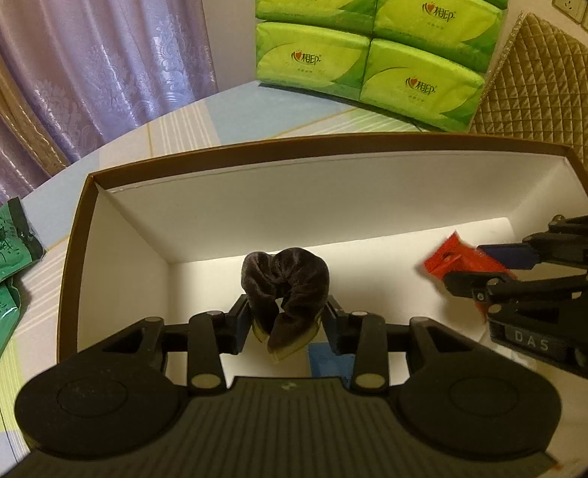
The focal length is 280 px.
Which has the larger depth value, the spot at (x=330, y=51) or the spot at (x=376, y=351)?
spot at (x=330, y=51)
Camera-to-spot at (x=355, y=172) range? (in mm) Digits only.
139
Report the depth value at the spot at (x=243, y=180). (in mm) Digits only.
133
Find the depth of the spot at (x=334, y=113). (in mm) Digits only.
292
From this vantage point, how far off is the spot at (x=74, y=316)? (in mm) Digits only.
85
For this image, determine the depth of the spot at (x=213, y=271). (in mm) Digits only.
208
